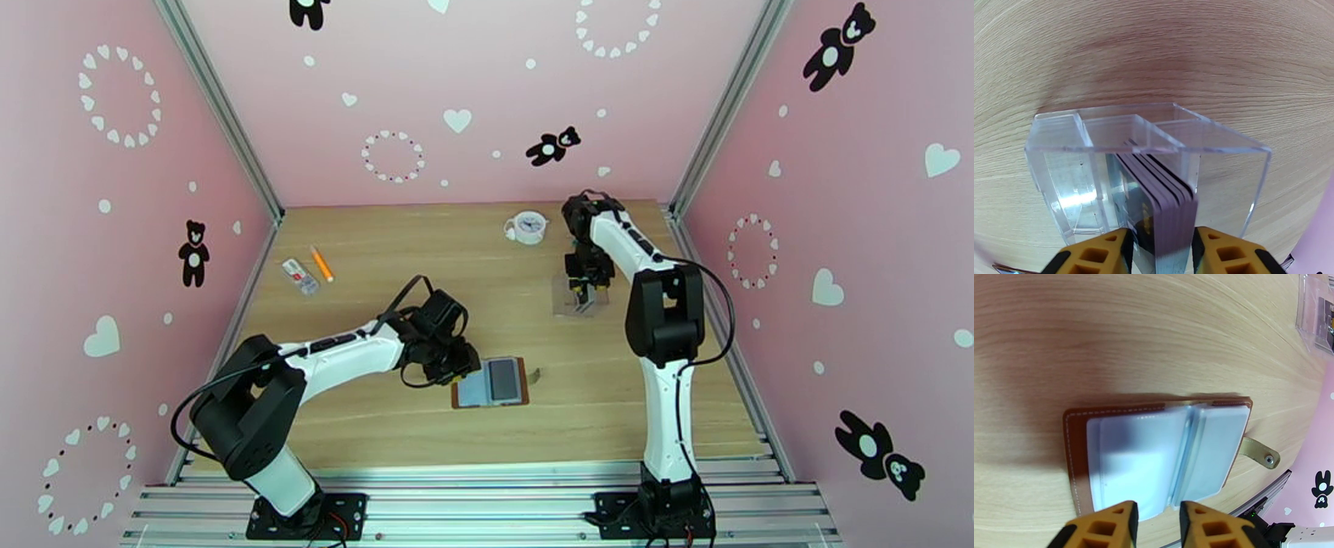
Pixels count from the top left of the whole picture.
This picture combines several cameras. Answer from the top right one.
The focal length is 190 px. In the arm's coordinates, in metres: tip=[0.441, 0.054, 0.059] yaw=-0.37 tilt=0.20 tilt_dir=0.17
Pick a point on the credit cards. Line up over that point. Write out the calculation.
Credit cards: pixel (1168, 197)
Spot straight below the gripper: (1164, 235)
Error right in the image ≈ -0.001 m
Error up in the image ≈ 0.036 m
Image right, in the arm's axes = (cos(yaw), sin(yaw)) = (cos(-0.37), sin(-0.37)) = (0.932, -0.362)
Image up, in the arm's axes = (-sin(yaw), cos(yaw)) = (0.362, 0.932)
Move = error right × image right + error up × image up = -0.001 × (0.932, -0.362) + 0.036 × (0.362, 0.932) = (0.012, 0.034) m
New position = tip + move = (0.441, 0.054) + (0.012, 0.034) = (0.453, 0.088) m
Length of the move = √(0.012² + 0.034²) = 0.036 m
Lined up before moving (within 0.02 m)? 0.036 ≥ 0.02, so no
